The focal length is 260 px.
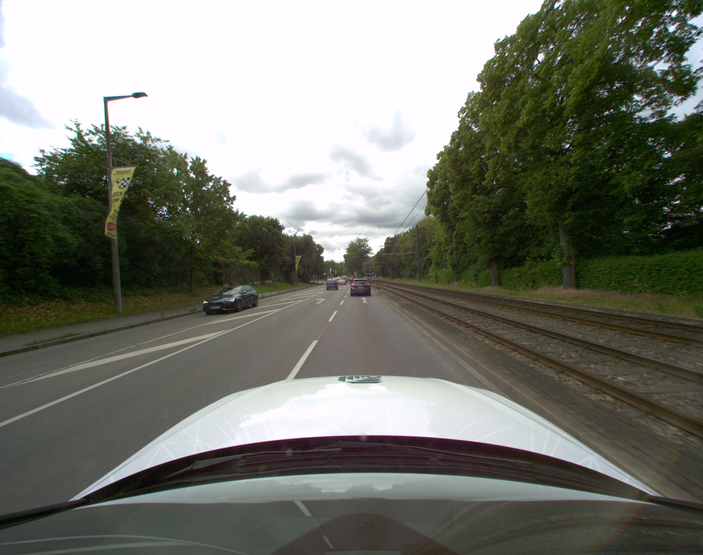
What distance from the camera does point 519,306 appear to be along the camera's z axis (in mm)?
13035

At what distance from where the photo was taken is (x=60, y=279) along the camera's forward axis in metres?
12.9

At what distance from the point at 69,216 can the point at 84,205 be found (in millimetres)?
1066

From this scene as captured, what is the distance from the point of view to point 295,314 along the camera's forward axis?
1155 centimetres

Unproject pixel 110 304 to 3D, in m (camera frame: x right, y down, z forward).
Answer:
(-13.61, 1.55, 14.58)

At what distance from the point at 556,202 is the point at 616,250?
13.7 ft

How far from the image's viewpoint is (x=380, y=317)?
1021cm

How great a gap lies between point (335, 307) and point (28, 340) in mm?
10640

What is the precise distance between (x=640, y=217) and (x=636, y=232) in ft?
10.5

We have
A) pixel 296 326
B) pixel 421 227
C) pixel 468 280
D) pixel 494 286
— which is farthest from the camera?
pixel 421 227

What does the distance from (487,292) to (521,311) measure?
951 centimetres

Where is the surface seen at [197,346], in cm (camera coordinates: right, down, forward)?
(-384, 168, 635)

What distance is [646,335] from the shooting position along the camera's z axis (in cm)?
631

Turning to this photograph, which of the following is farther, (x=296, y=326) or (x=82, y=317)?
(x=82, y=317)

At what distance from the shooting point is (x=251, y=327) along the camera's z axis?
341 inches

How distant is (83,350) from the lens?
6.85 metres

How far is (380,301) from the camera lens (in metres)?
16.7

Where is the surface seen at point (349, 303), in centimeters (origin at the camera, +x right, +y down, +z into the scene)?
(-45, 166, 1609)

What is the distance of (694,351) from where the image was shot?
5016 mm

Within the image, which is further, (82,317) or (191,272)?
(191,272)

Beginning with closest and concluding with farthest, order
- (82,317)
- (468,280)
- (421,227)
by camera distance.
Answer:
(82,317) → (468,280) → (421,227)

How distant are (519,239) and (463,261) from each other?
987cm

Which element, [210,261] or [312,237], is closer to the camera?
[210,261]
